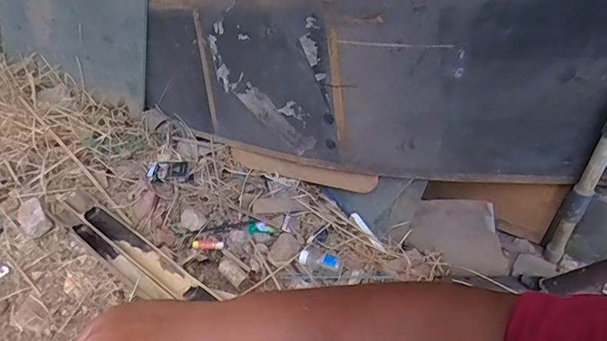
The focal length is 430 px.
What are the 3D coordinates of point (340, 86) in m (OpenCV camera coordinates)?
(0.077, -0.175, 0.903)

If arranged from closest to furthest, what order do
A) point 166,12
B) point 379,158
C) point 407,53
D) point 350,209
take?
point 407,53
point 379,158
point 350,209
point 166,12

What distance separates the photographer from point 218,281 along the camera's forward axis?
3.203ft

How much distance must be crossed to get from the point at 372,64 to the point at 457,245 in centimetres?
45.3

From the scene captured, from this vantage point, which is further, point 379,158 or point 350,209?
point 350,209

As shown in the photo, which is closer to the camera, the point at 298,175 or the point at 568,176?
the point at 568,176

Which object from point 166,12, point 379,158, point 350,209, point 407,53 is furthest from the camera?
point 166,12

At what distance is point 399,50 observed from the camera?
82.0 centimetres

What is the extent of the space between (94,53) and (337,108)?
3.107ft

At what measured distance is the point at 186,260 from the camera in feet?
3.37

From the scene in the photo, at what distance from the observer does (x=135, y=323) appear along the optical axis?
0.29 meters

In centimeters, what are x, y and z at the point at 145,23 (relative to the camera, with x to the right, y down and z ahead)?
(-46.8, -43.4, 128.3)

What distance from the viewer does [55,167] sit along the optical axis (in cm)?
123.3

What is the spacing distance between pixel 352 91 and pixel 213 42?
42.8 cm

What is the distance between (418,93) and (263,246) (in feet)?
1.62

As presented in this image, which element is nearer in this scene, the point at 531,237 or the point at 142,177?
the point at 531,237

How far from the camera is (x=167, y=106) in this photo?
136.2cm

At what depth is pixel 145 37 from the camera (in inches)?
51.22

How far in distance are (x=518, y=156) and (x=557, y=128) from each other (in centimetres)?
9.0

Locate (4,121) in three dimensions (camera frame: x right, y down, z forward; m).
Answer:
(-0.895, -0.148, 1.299)

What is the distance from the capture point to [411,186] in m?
0.98

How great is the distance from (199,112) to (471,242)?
2.666 feet

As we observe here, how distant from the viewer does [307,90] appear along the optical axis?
956mm
